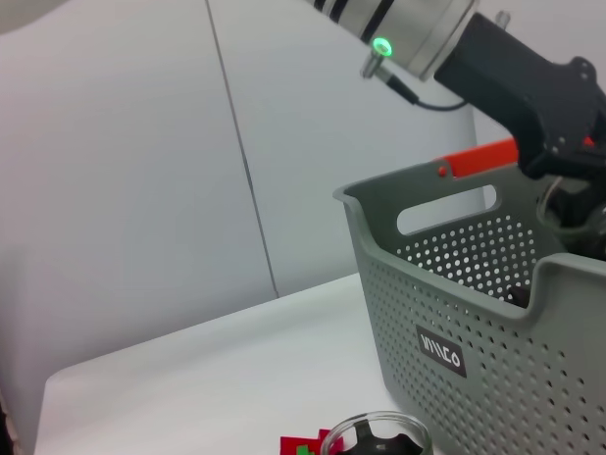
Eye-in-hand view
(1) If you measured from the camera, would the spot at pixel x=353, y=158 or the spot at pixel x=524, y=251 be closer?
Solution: spot at pixel x=524, y=251
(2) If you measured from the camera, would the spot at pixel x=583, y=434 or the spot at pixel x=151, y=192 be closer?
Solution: spot at pixel x=583, y=434
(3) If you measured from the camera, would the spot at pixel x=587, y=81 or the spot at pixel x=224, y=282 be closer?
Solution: spot at pixel x=587, y=81
